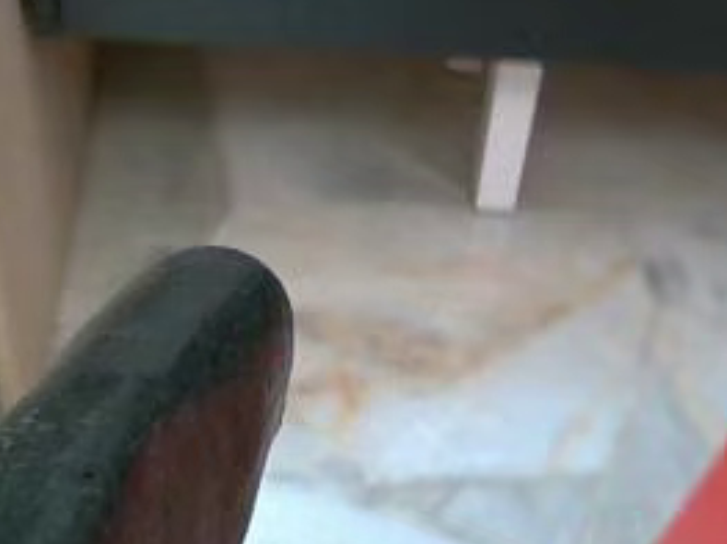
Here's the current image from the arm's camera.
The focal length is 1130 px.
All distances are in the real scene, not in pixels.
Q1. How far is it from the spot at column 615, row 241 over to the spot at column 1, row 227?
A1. 557 mm

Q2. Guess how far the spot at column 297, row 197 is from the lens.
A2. 1057 mm

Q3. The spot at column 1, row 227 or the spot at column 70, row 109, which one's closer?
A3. the spot at column 1, row 227

